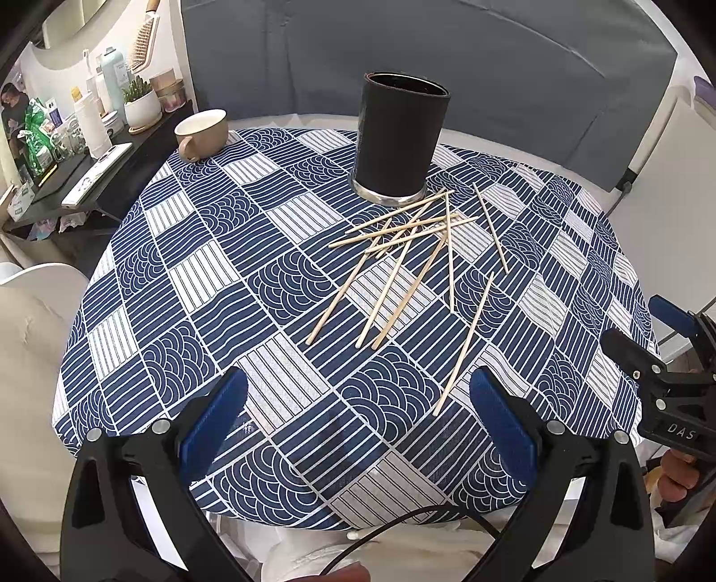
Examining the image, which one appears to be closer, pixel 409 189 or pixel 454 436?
pixel 454 436

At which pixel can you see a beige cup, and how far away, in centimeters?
[202, 134], 34.7 centimeters

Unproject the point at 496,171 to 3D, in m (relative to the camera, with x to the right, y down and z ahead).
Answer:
(0.272, -0.234, 0.451)

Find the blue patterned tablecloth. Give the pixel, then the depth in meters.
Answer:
(269, 286), 0.282 meters

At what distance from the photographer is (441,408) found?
0.23m

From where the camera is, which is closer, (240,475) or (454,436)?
(240,475)

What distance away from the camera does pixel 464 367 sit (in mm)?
253

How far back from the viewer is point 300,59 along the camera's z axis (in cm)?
38.6

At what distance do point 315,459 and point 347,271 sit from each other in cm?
19.3

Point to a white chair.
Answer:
(31, 340)

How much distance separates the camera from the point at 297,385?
233 mm

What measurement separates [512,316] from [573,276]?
17.9cm

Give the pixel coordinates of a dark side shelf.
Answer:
(76, 179)

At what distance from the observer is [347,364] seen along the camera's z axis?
247 millimetres

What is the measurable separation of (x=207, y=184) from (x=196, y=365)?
286mm

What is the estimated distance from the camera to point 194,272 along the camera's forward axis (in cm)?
28.1

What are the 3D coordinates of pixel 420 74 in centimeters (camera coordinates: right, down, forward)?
(12.6, -42.6, 40.9)

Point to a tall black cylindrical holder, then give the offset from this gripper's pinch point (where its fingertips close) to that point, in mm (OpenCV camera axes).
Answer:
(401, 139), offset (52, -212, 153)

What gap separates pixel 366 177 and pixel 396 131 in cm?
8.2

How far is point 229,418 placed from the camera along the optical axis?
0.09m

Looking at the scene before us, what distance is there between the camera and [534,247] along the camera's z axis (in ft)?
1.17

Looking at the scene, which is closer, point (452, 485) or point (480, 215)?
point (452, 485)
